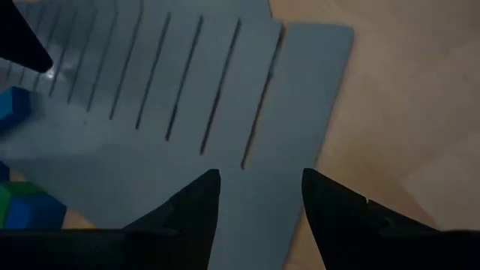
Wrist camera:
- If you numbered the grey ridged divider @ (154, 90) and the blue block @ (16, 111) from right to left, which would get number 1: the blue block @ (16, 111) or the grey ridged divider @ (154, 90)?
- the grey ridged divider
- Suppose a toss meant for the grey ridged divider @ (154, 90) hit the blue block @ (16, 111) instead. Did it go wide to the right or left of the target, as seen by the camera?
- left
- Counting pixel rows from the top of the image, which of the blue block @ (16, 111) or the green block @ (12, 188) has the lower row index?
- the blue block
